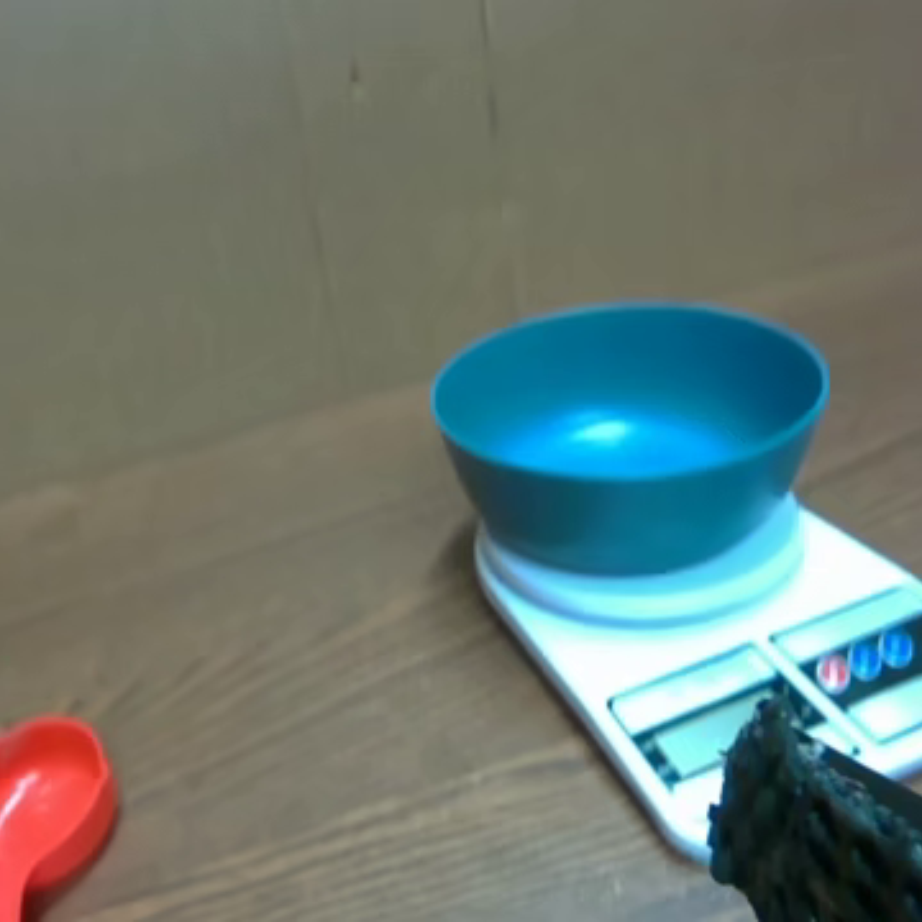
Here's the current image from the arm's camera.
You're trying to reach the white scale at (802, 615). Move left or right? right
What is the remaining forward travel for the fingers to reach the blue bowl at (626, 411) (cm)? 33.7
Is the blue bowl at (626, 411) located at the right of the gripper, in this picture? Yes
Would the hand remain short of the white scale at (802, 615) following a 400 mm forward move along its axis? No
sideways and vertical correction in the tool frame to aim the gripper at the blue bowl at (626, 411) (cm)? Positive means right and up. 15.1, -9.7
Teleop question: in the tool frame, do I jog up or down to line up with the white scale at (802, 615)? down
